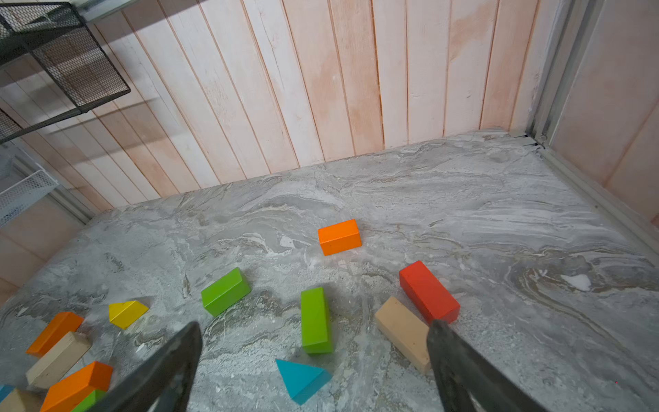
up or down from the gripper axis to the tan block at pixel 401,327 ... down
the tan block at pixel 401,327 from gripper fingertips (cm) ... 17
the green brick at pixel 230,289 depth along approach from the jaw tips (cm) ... 18
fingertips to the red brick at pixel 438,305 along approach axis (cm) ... 10
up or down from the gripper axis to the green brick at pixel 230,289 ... down
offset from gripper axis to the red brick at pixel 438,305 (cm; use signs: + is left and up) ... (-12, -10)
